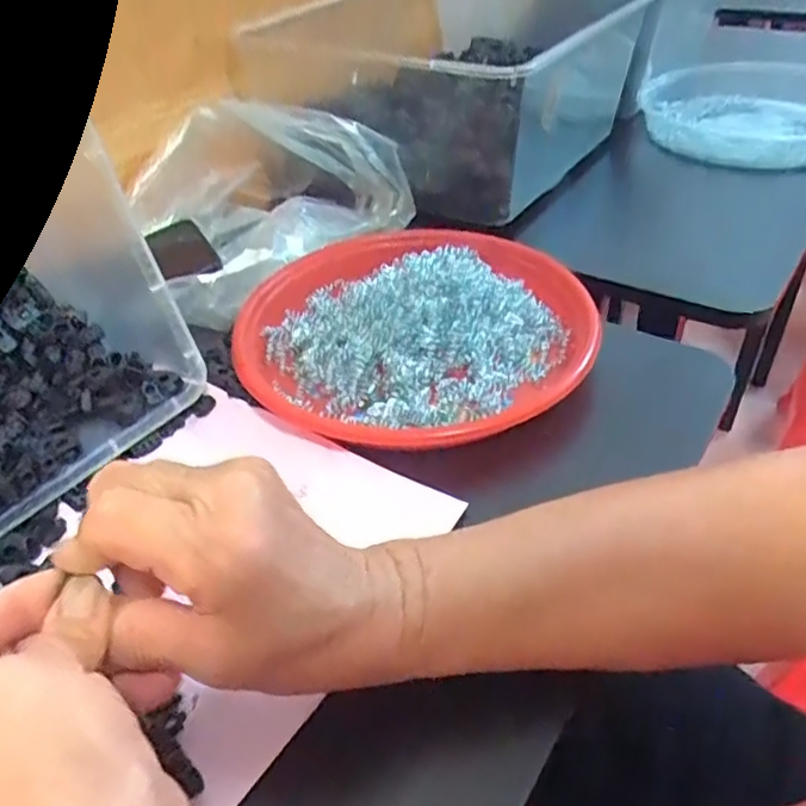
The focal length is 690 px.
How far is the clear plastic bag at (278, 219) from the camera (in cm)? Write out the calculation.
Endpoints: (167, 283), (397, 149)
Real size ≈ 22.3 cm
Size in pixels = √((397 − 167)² + (283 − 149)²) = 266 px
Depth = focal length × real size / size in pixels = 690 × 22.3 / 266 = 57.8 cm
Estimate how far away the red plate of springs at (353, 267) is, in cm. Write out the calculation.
Endpoints: (231, 339), (600, 339)
Real size ≈ 25.1 cm
Size in pixels = 600 − 231 = 369 px
Depth = focal length × real size / size in pixels = 690 × 25.1 / 369 = 46.9 cm
